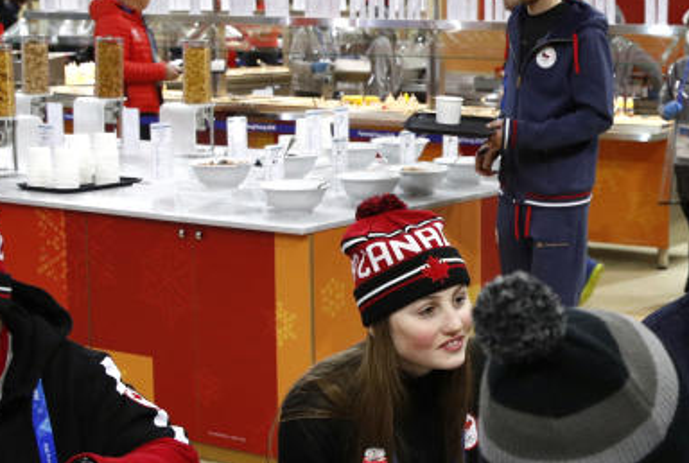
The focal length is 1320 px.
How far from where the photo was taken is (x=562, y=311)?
3.15 ft

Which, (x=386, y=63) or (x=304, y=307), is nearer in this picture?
(x=304, y=307)

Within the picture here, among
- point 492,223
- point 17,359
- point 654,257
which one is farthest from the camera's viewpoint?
point 654,257

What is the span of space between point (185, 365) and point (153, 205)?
570 mm

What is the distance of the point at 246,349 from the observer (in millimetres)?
4511

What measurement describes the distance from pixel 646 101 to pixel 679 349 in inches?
240

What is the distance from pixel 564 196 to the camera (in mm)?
4668

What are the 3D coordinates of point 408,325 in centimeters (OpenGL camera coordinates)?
(11, -16, -222)

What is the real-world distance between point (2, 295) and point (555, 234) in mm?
2751

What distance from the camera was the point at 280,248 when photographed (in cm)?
440

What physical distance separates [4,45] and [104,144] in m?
0.61

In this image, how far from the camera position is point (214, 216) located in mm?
4539

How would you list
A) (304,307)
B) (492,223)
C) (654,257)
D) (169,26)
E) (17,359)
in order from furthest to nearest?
(169,26), (654,257), (492,223), (304,307), (17,359)

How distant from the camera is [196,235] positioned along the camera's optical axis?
4.57m

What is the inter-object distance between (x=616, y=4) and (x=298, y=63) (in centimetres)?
236

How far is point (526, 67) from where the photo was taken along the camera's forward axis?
4.68m

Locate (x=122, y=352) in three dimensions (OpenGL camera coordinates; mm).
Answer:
(-765, -423, -4837)

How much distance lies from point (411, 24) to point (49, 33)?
13.3ft

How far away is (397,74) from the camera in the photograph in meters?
9.17

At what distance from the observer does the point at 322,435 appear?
2.18m

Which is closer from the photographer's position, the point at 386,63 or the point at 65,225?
the point at 65,225

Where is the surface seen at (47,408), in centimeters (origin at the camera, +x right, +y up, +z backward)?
(-49, -30, -234)

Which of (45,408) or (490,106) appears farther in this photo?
(490,106)
